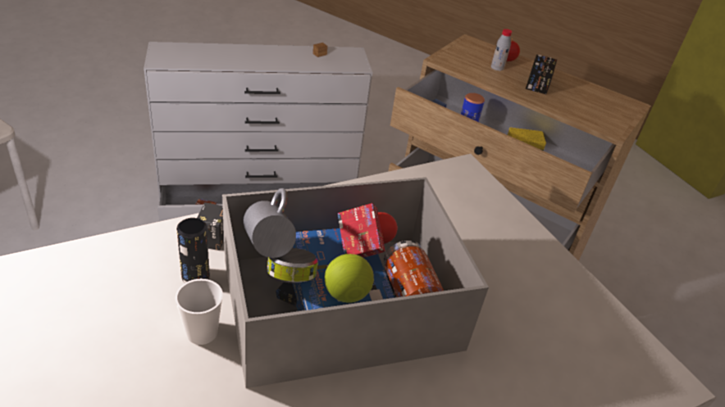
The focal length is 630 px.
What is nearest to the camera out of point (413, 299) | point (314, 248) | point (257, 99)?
point (413, 299)

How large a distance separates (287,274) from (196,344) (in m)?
0.213

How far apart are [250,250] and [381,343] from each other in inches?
13.62

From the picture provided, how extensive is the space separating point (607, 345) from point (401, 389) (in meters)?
0.421

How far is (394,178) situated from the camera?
153.6 cm

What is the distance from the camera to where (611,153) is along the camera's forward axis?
2.007m

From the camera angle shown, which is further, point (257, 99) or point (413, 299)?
point (257, 99)

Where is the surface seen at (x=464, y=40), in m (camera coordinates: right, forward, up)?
(0.375, 2.334, 0.600)

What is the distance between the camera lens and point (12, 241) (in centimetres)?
244.6

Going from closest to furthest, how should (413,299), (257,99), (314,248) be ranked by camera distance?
1. (413,299)
2. (314,248)
3. (257,99)

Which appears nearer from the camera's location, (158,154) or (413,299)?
(413,299)

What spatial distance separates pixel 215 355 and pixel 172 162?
158.0 cm

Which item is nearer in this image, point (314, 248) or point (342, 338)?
point (342, 338)

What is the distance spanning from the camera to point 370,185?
1232mm

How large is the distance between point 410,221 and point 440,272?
146 mm

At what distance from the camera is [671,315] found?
8.321ft

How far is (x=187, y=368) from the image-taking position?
1.064 metres

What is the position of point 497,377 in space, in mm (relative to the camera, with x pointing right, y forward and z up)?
(238, 1121, -307)

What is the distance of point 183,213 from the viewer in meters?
2.536

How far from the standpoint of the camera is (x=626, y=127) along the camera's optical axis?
1.976 m

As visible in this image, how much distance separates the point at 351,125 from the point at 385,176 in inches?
41.37

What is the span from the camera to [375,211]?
116.0 cm

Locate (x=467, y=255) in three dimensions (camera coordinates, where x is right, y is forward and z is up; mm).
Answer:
(182, 1106, -90)
